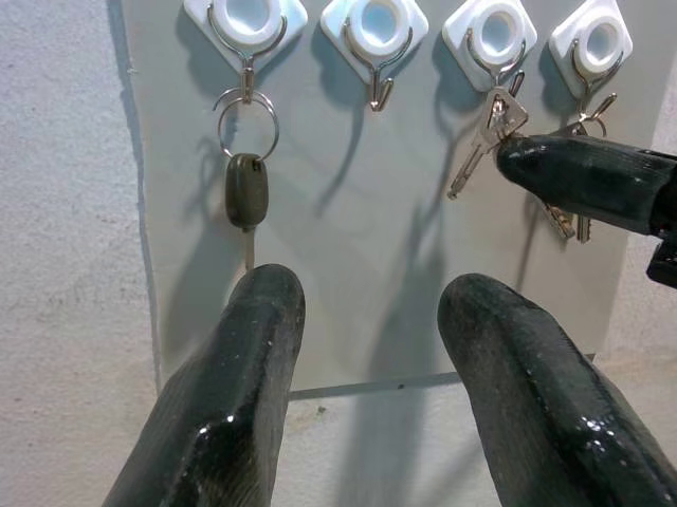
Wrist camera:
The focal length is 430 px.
Query: how far is the spot at pixel column 451, row 299 from the spot at pixel column 70, row 472 in real life
(Unit: centimeters) Answer in JSON.
Result: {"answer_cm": 25}
Query: Quick one: depth of the spot at pixel column 451, row 299 in centimeters? Answer in JSON.
Result: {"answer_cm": 10}
Query: Is the camera closer to the spot at pixel column 397, row 90 than to the spot at pixel column 96, row 56? Answer in JSON.
Result: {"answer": false}
Query: At what distance from the camera does the spot at pixel column 148, row 314 appear in centimeters? Answer in JSON.
Result: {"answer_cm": 22}
Query: Please give distance of the spot at pixel column 148, row 314 from the spot at pixel column 640, row 32. (Unit: centimeters) Answer in JSON.
Result: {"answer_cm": 30}
Query: How far does the camera sit from the spot at pixel column 360, row 156 in centimeters? Answer in JSON.
Result: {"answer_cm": 22}
Query: Between the spot at pixel column 397, row 90 and the spot at pixel column 96, row 56, how far is it in centimeters? Answer in JSON.
Result: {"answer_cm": 14}
Query: What's the distance to the spot at pixel column 640, row 32 from the camera position in centimeters? Answer in JSON.
Result: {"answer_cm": 23}
